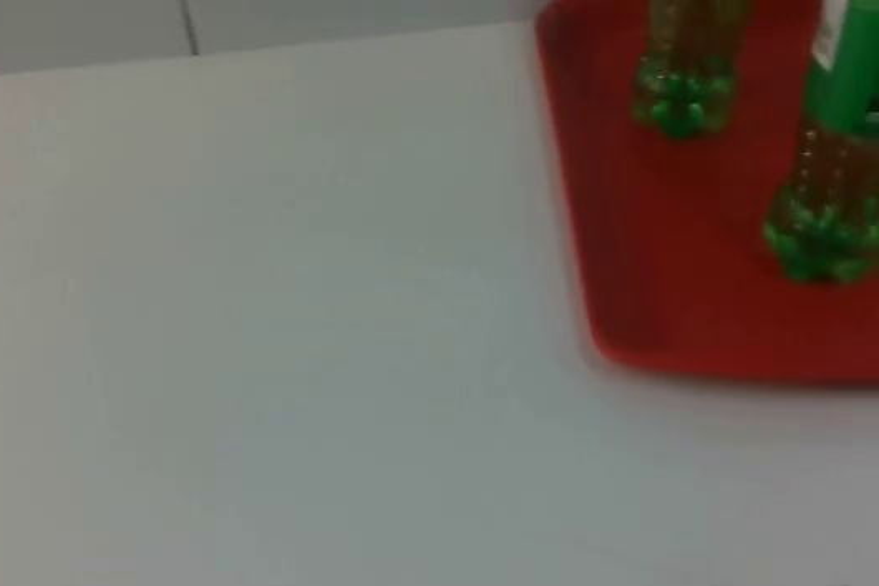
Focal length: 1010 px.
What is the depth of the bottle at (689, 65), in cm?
59.1
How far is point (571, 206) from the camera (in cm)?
58.5
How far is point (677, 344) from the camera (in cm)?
52.5
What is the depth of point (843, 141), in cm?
48.3
